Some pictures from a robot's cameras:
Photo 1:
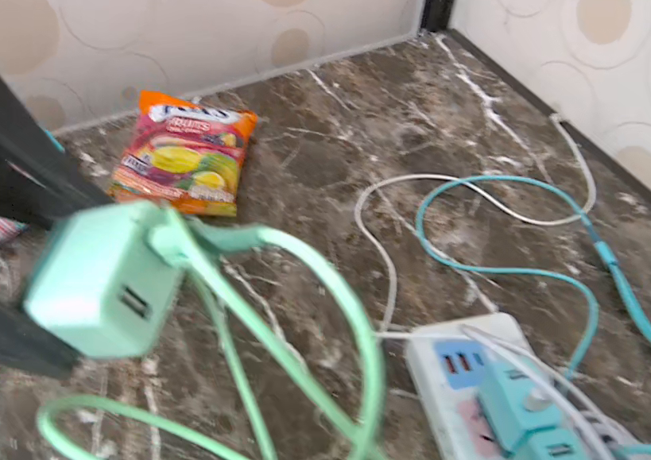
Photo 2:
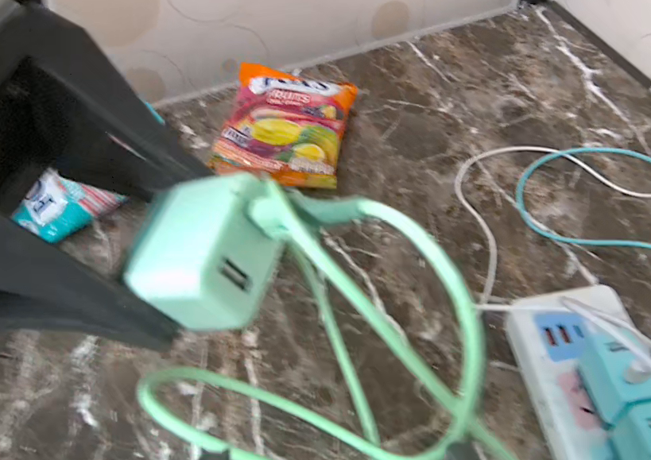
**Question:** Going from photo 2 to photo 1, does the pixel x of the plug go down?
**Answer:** yes

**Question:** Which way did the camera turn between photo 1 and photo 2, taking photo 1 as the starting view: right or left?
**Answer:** left

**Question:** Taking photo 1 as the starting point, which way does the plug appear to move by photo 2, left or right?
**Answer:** right

